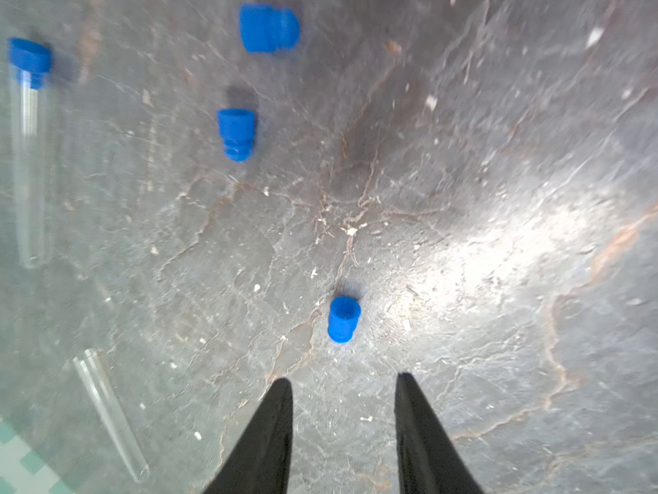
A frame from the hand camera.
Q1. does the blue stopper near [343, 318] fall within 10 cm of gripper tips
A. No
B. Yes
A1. B. Yes

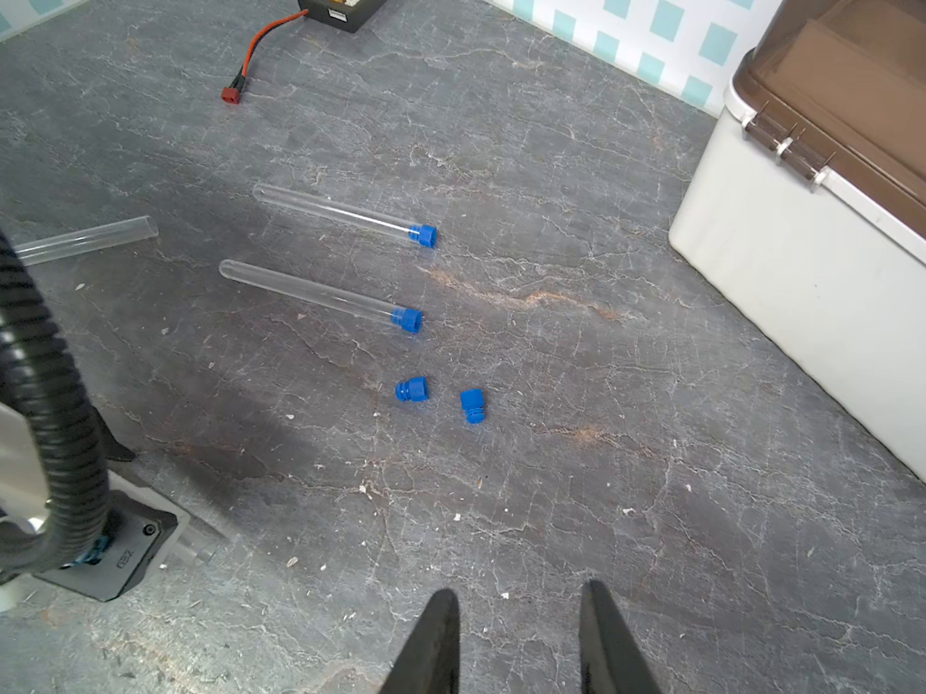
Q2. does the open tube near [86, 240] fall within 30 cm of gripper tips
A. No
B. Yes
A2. A. No

